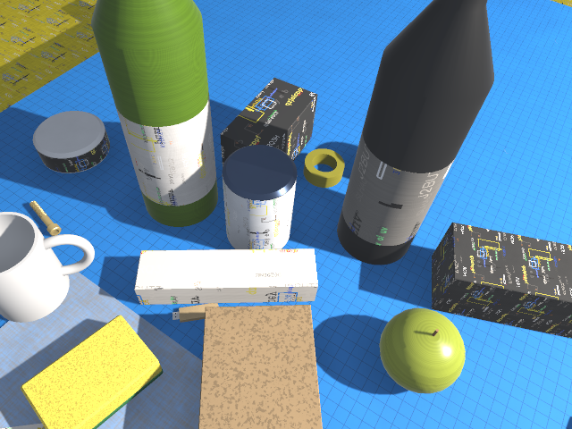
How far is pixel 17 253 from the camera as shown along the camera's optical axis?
0.46 m

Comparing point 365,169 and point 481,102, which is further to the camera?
point 365,169

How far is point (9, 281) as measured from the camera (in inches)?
15.34

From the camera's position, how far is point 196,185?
1.585 feet

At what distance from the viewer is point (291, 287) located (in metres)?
0.45

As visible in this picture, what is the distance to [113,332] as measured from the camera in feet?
1.36

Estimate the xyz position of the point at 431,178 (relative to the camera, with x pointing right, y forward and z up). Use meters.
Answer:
(0.128, 0.399, 0.032)

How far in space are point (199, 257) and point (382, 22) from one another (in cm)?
60.2

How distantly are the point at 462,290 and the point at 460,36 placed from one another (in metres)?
0.24

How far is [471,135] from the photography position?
0.66m

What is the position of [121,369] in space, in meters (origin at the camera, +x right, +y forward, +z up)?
(-0.143, 0.395, -0.136)

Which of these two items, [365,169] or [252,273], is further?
[252,273]

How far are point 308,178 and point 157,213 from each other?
19.2 cm

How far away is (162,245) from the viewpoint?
51.2 cm

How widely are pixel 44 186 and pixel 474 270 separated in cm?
49.9

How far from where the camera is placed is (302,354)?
389mm

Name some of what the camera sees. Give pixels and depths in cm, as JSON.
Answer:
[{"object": "can", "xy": [258, 197], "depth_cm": 42.4}, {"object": "box", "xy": [273, 121], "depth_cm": 53.6}, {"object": "bolt", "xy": [46, 219], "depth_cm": 51.1}]
